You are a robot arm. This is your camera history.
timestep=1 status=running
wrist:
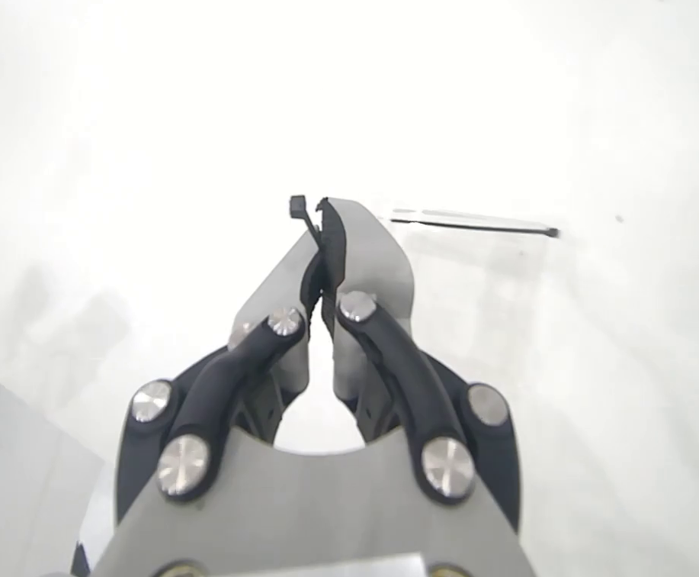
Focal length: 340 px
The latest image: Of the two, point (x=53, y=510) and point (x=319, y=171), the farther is point (x=53, y=510).
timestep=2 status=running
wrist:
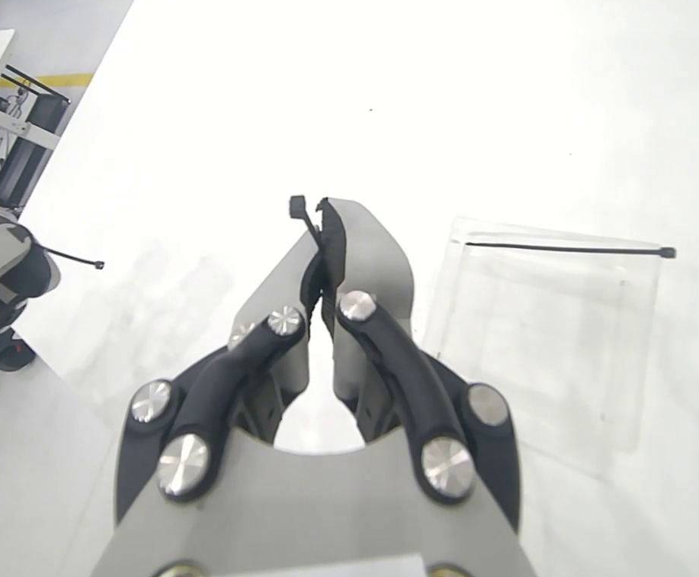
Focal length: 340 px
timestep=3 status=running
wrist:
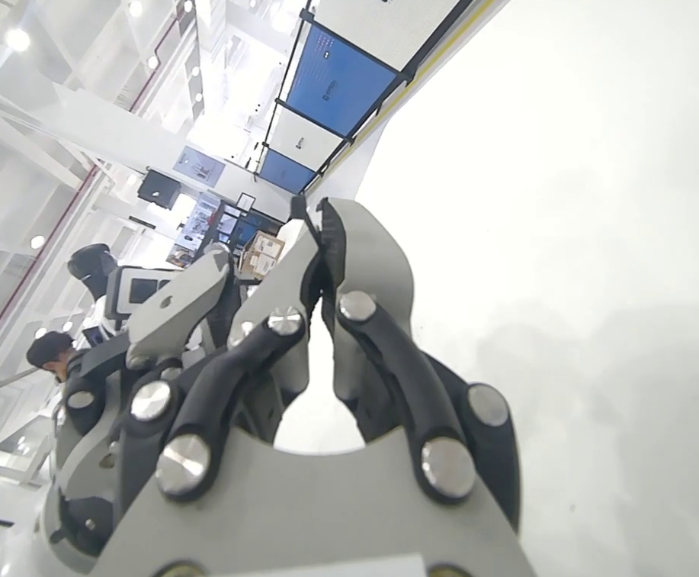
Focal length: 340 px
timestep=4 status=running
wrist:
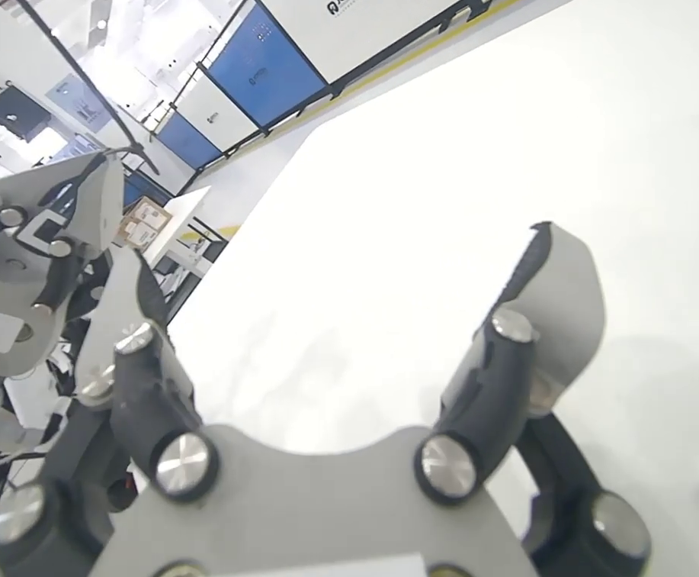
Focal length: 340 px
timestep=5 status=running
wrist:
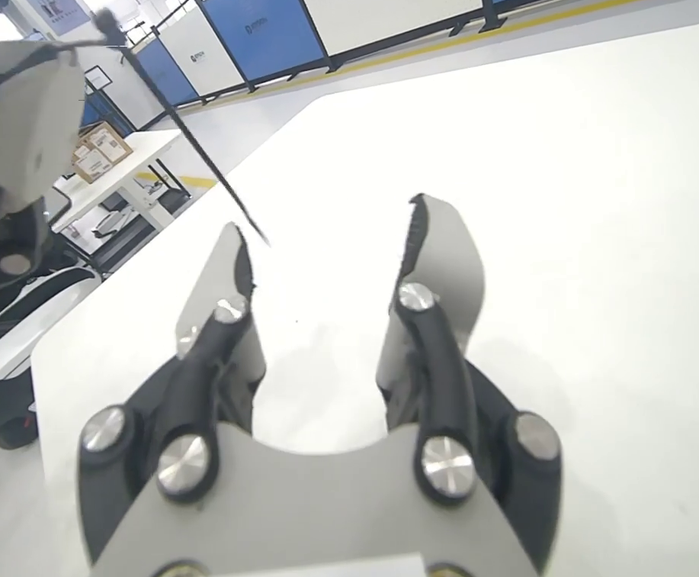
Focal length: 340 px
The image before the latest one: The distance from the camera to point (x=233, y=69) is 256.9 centimetres.
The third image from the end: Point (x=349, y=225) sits 10.7 centimetres from the camera.
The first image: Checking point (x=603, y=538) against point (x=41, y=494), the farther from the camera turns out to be point (x=41, y=494).
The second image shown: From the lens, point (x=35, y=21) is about 218.6 centimetres away.
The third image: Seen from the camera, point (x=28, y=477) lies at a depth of 452.0 centimetres.
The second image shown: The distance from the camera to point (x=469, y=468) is 6.3 centimetres.
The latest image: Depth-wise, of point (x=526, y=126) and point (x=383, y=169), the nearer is point (x=526, y=126).
